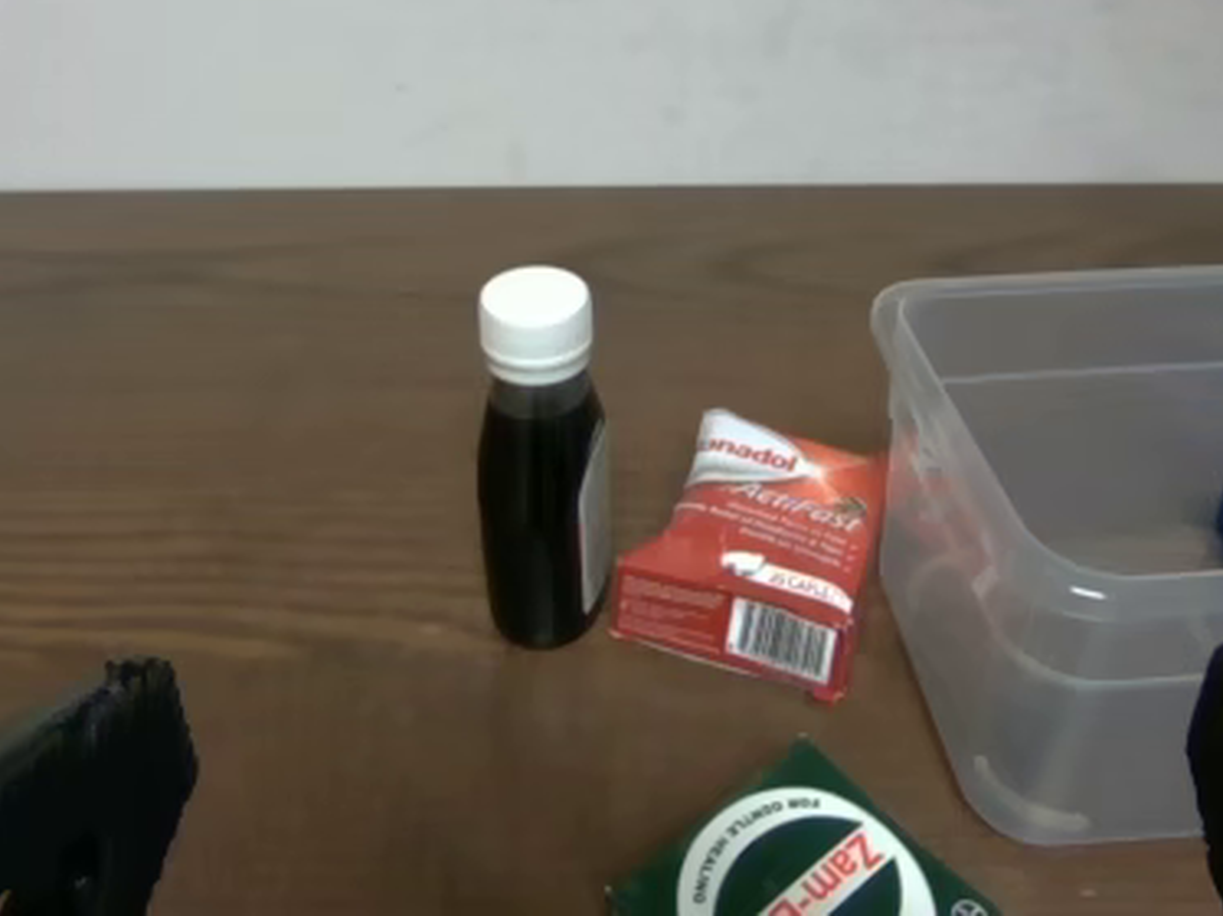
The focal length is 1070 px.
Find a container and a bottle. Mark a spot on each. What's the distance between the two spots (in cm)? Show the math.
Container: pixel (1090, 387), depth ≈ 31.2 cm
Bottle: pixel (544, 423), depth ≈ 28.3 cm
Difference in the image plane ≈ 15.7 cm
Depth difference = 31.2 − 28.3 = 2.9 cm
Straight-line distance = √(difference in the image plane² + depth difference²) = √(15.7² + 2.9²) = 16.0 cm
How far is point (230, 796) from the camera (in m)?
0.278
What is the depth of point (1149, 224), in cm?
57.8
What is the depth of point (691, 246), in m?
0.555
